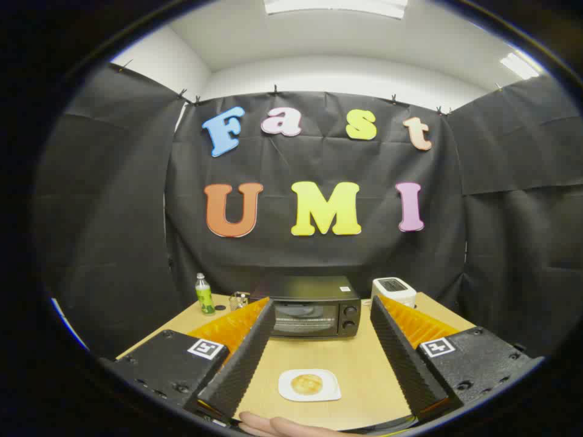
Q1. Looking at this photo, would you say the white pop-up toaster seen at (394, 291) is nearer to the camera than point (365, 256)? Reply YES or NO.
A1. YES

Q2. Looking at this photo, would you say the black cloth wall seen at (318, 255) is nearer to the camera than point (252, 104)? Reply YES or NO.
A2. YES

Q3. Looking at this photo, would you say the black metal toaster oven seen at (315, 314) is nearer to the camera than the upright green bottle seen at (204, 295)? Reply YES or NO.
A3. YES

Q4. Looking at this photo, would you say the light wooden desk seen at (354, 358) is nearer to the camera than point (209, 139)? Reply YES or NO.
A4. YES

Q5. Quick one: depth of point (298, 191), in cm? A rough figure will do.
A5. 102

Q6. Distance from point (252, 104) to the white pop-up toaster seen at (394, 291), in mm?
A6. 1410

